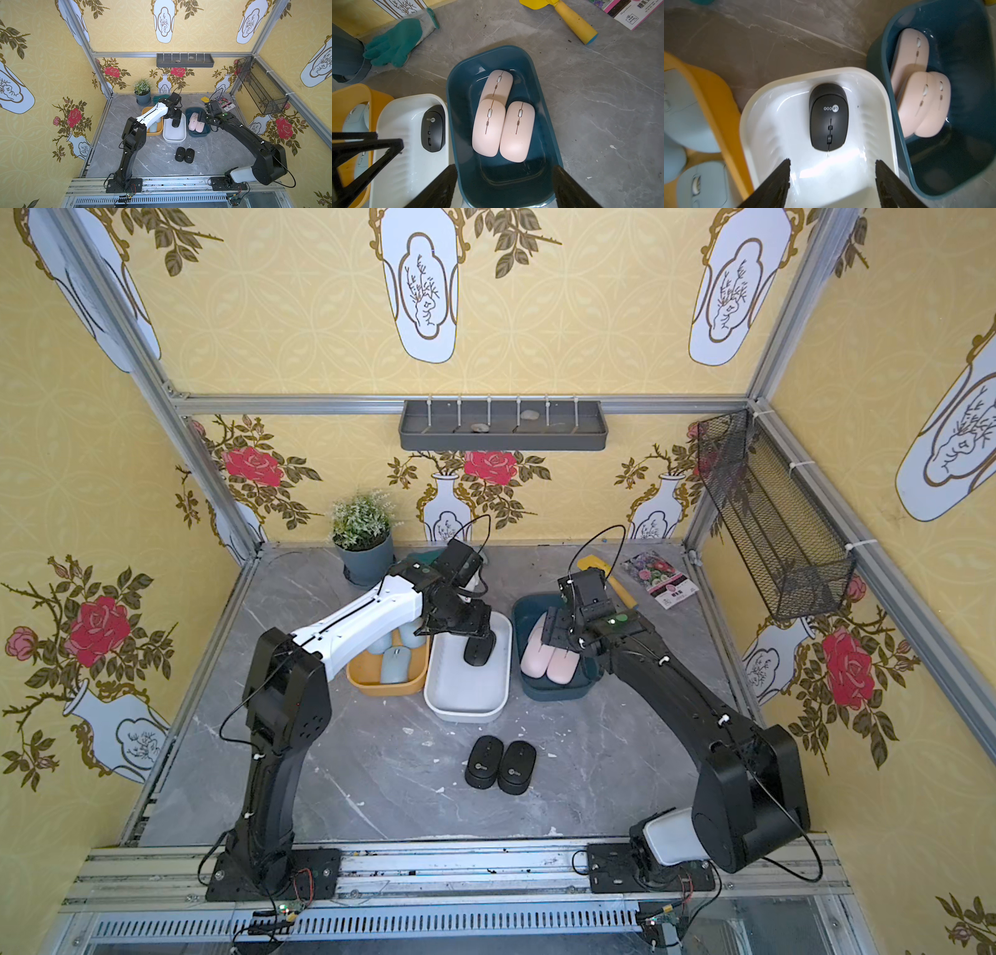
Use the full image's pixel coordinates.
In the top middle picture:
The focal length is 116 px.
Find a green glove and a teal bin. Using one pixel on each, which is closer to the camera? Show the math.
Green glove: at (398, 41), depth: about 31.8 cm
Teal bin: at (529, 59), depth: about 19.6 cm
Depths: 19.6 < 31.8
Answer: teal bin
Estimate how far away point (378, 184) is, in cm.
22.2
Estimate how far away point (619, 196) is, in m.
0.200
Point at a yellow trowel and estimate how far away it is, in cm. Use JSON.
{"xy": [572, 19], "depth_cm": 23.7}
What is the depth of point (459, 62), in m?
0.220
